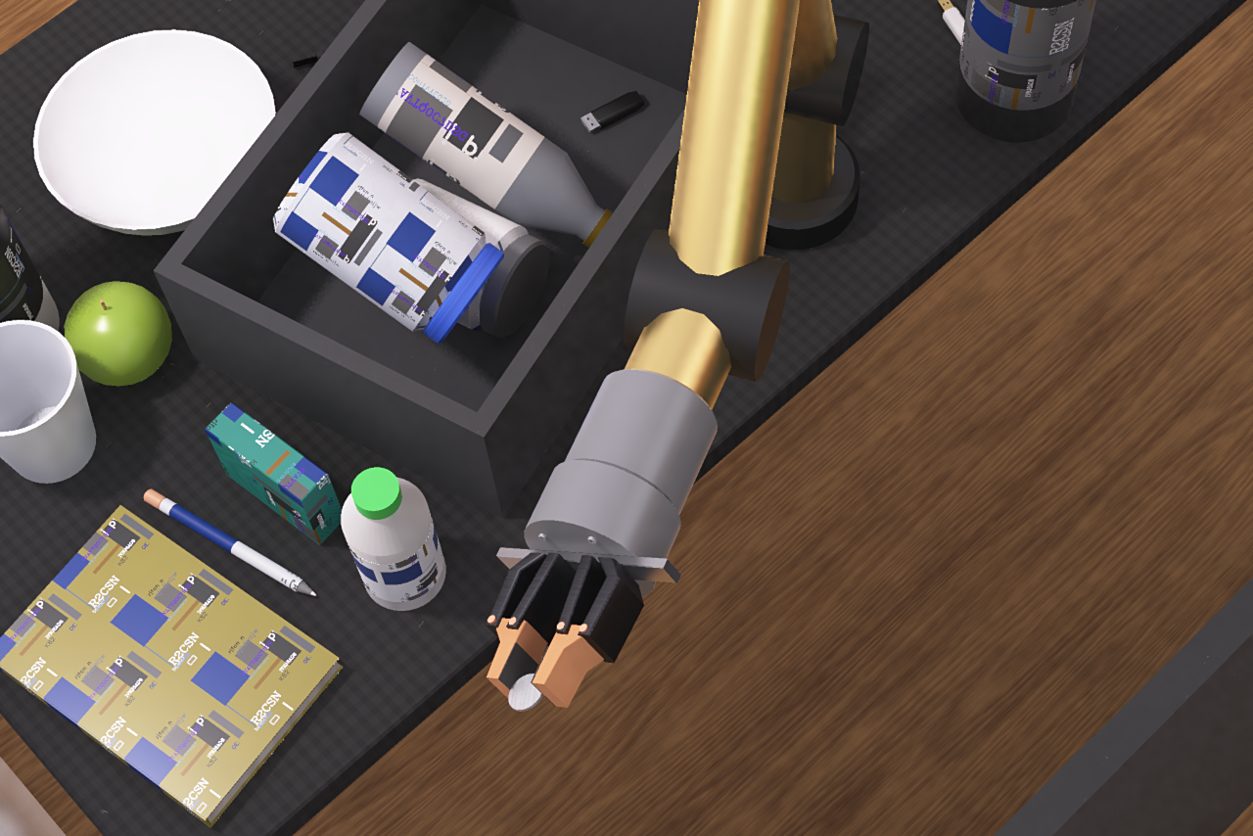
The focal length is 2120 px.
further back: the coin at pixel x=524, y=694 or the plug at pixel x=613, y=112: The plug
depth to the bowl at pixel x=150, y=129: 1.61 metres
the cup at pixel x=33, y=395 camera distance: 1.49 metres
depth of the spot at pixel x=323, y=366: 1.39 metres
